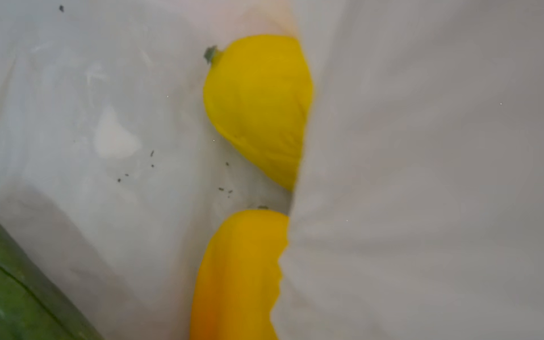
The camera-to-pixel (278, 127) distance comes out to 6 inches.
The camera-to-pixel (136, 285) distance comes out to 6 inches.
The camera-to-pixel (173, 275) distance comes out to 6 inches.
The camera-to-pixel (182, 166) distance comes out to 6 inches.
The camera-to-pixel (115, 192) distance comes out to 6 inches.
